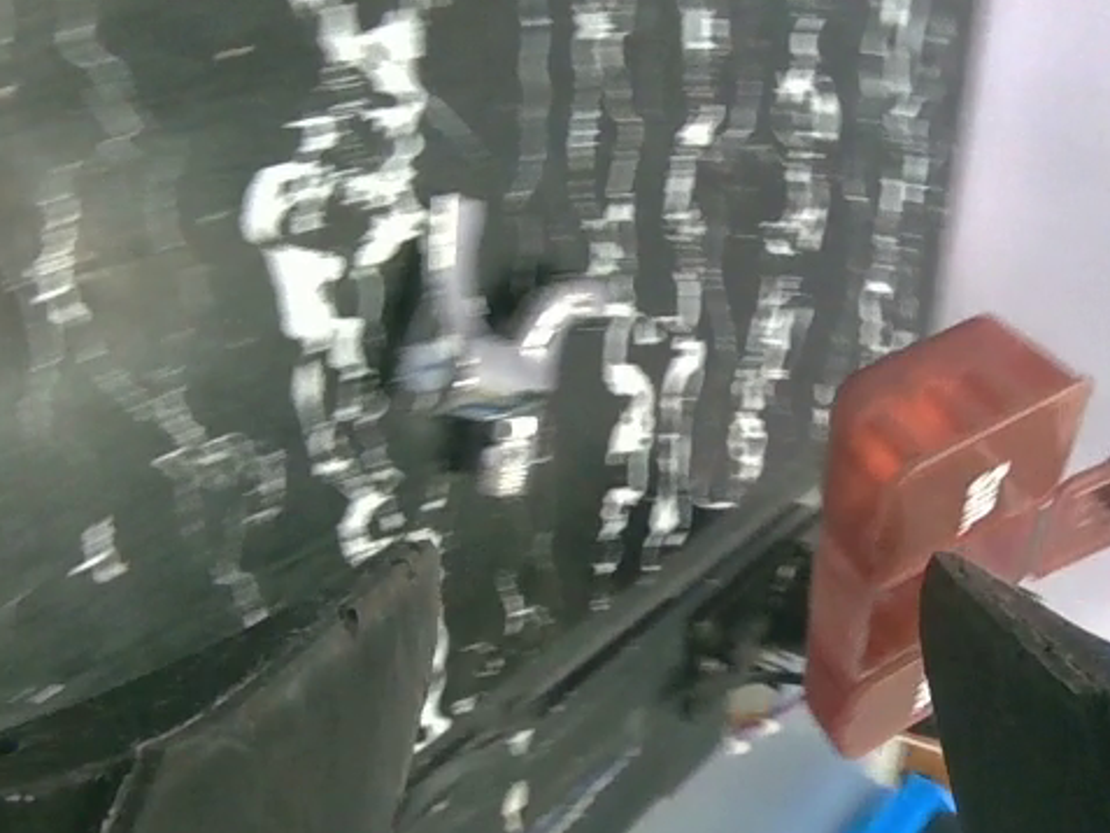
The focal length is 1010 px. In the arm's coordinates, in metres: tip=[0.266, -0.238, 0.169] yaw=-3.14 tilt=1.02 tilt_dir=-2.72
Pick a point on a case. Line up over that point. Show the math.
Case: pixel (934, 513)
Going straight down, the gripper lands at: (94, 326)
Offset right in the image ≈ 0.025 m
Offset up in the image ≈ 0.007 m (measured parallel to the ground, though from here the point appears below the landing spot)
Image right, in the arm's axes = (cos(yaw), sin(yaw)) = (cos(-3.14), sin(-3.14)) = (-1.000, -0.002)
Image up, in the arm's axes = (-sin(yaw), cos(yaw)) = (0.002, -1.000)
Move = offset right · image right + offset up · image up = 0.025 · (-1.000, -0.002) + 0.007 · (0.002, -1.000) = (-0.025, -0.007) m
Target = tip + move = (0.266, -0.238) + (-0.025, -0.007) = (0.241, -0.245) m
Length of the move = √((-0.025)² + (-0.007)²) = 0.026 m
Lined up already (within 0.02 m)? 0.026 ≥ 0.02, so no
